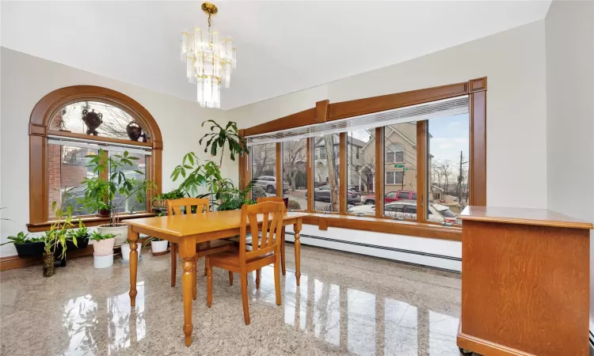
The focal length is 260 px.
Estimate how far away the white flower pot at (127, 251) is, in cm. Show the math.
Edges: (120, 248), (141, 248)
True span ~ 27.4 cm
Apparent span = 141 - 120 = 21 px
Distance from the camera = focal length * true span / apparent span = 260 * 27.4 / 21 = 339.2 cm
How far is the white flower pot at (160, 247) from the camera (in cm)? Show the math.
Edges: (151, 246), (168, 246)
True span ~ 25.8 cm
Apparent span = 168 - 151 = 17 px
Distance from the camera = focal length * true span / apparent span = 260 * 25.8 / 17 = 394.6 cm
